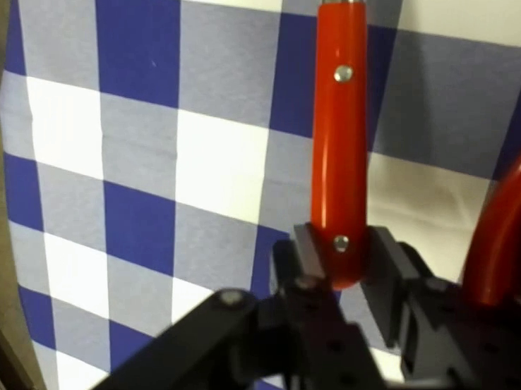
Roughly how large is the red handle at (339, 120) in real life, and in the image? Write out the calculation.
Actual span ≈ 8.7 cm
Endpoints: (337, 288), (341, 3)
Span in pixels = √((341 - 337)² + (288 - 3)²) = 285 px
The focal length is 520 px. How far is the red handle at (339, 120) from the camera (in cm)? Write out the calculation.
Depth = focal length · actual span / span in pixels = 520 · 8.7 / 285 = 15.9 cm
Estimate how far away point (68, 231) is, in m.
0.28
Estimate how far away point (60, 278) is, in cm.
29.9
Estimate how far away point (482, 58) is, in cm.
16.3
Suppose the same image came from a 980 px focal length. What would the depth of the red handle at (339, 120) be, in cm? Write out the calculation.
Depth = focal length · actual span / span in pixels = 980 · 8.7 / 285 = 29.9 cm
